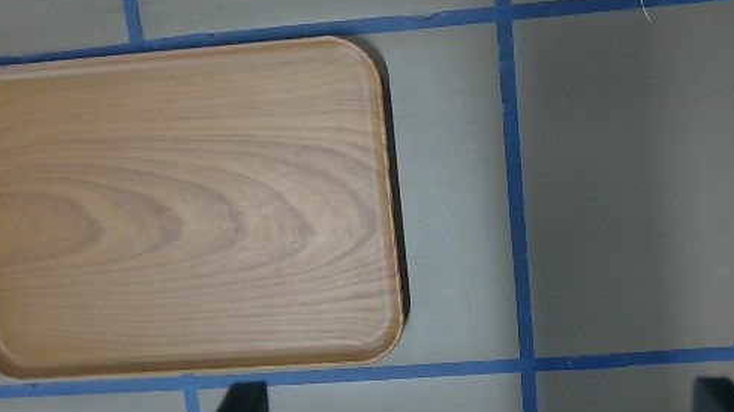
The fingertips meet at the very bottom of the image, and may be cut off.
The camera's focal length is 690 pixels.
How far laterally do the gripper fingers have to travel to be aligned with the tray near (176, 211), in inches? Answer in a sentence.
To be in line with the tray near (176, 211), the fingertips should slide 7.2in left.

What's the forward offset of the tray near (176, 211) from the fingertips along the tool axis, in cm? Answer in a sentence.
Measured along the approach axis, the fingertips are short of the tray near (176, 211) by 31.8cm.

